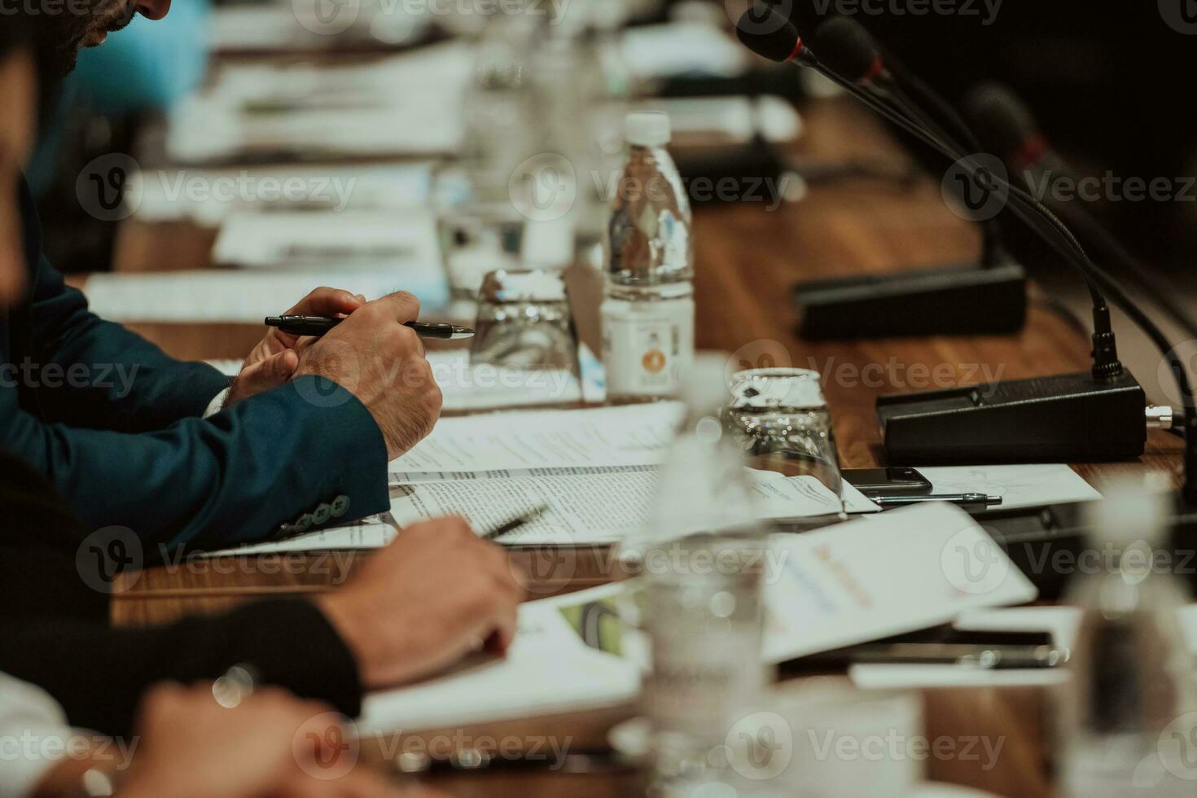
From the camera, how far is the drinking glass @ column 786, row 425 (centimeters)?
Depth: 124 centimeters.

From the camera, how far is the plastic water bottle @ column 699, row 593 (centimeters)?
Depth: 94 centimeters.

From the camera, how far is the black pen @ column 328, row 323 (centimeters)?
Depth: 130 centimeters.

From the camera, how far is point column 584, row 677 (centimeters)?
Depth: 100 centimeters.

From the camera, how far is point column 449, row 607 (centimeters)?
Depth: 100 centimeters.

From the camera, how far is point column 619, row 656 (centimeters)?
Depth: 102 centimeters.

